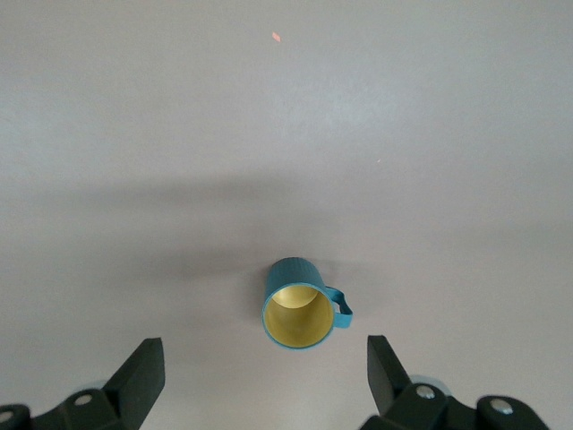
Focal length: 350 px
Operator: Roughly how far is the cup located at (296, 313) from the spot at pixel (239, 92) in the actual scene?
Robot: Looks like 0.288 m.
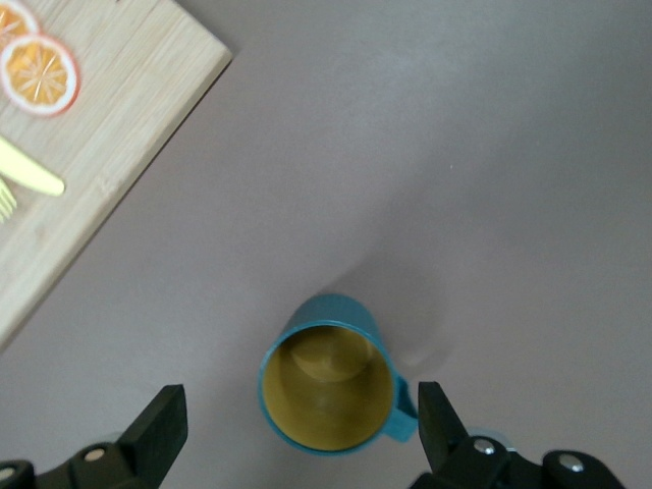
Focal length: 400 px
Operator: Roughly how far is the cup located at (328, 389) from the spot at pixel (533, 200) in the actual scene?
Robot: Looks like 0.219 m.
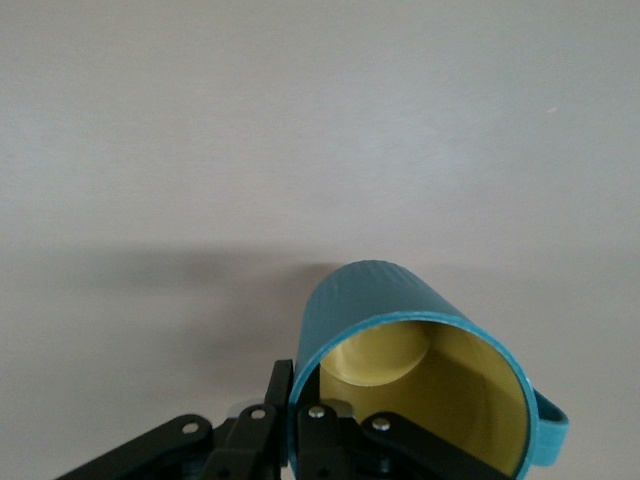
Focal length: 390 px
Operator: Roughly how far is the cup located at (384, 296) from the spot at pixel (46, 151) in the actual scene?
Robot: Looks like 0.269 m.
